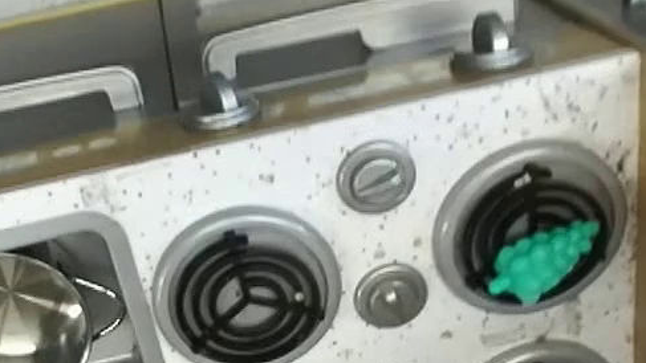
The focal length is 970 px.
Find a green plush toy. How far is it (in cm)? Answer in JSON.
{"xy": [541, 262], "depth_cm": 65.4}
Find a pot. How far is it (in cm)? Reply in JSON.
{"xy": [3, 329], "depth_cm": 72.6}
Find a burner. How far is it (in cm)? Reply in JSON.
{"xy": [519, 200], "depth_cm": 67.2}
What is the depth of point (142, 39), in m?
0.910
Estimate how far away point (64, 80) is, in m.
0.749
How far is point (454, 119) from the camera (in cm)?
64.9
